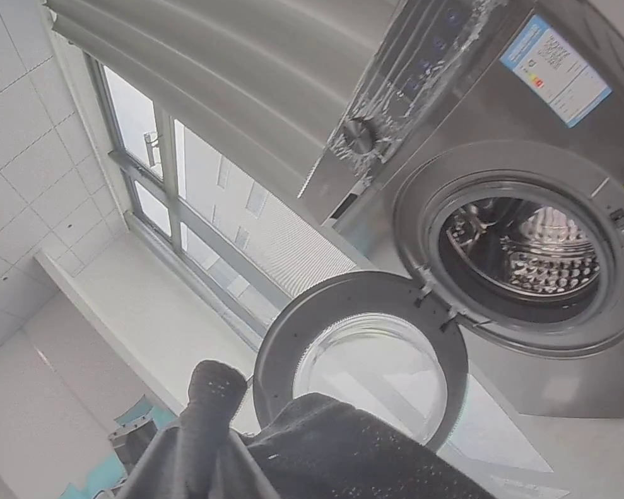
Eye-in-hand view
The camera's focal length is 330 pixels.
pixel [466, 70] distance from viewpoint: 36.0 cm
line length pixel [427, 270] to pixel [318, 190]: 27.5 cm
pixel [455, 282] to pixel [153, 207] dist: 365.5 cm
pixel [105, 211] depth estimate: 342.7 cm
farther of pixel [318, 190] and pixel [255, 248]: pixel [255, 248]
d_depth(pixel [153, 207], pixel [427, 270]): 288.2 cm
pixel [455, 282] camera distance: 66.3 cm
